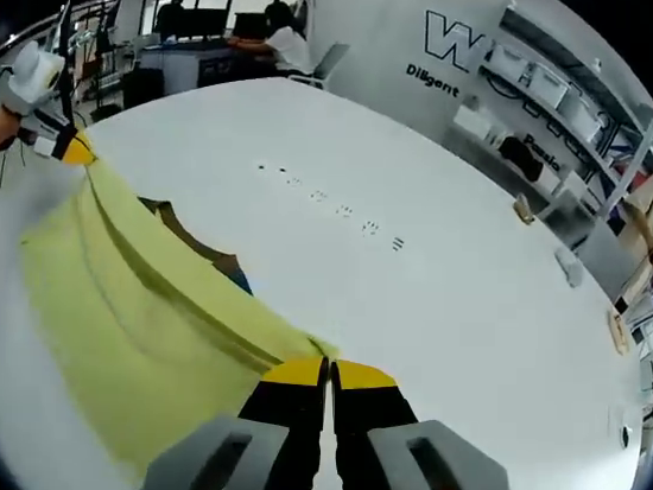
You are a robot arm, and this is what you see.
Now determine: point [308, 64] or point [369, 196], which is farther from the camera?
point [308, 64]
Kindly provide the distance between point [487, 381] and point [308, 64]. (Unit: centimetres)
approximately 215.1 cm
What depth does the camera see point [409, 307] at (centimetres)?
approximately 25.6 cm
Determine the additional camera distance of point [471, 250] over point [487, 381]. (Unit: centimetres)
approximately 15.4 cm
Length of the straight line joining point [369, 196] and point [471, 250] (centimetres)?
approximately 19.3 cm
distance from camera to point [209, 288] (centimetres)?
approximately 18.7 cm
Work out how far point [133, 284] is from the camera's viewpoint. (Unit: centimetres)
approximately 17.3 cm
